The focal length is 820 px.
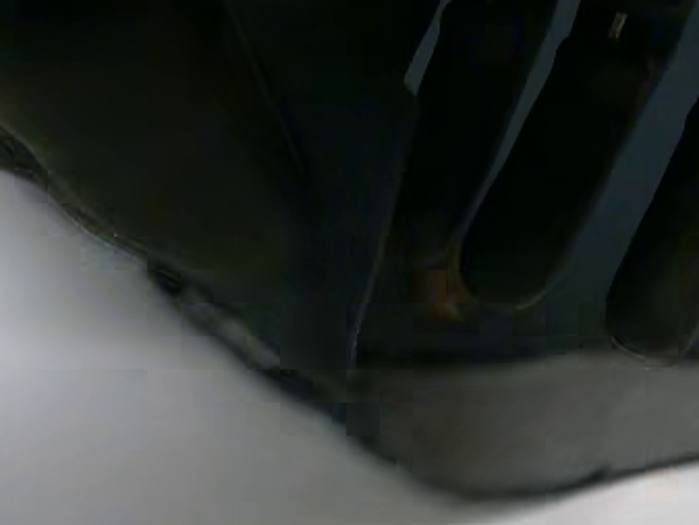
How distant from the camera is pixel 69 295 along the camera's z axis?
8.85 inches

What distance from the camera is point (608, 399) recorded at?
10.29 inches

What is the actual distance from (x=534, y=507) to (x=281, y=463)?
7.9cm

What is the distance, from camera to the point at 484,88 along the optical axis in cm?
13.7

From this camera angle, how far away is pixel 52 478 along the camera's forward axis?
0.676 ft

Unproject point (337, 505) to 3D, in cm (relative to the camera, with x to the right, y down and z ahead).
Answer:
(-0.3, 6.7, 22.3)

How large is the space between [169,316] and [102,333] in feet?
0.059

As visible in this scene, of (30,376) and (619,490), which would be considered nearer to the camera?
(30,376)

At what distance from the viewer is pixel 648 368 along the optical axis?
0.271 metres

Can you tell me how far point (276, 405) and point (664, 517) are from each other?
13.1cm

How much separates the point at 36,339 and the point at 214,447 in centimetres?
5.4

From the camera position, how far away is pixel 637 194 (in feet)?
0.982

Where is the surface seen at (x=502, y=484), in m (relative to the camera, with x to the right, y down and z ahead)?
(0.046, 0.067, 0.239)

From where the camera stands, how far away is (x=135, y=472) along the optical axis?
8.35 inches

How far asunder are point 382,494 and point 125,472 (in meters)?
0.070

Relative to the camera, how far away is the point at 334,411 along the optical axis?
0.776 ft

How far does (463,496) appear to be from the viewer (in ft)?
0.769

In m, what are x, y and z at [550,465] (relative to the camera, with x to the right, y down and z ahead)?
(0.062, 0.063, 0.246)

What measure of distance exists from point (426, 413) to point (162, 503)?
0.079m
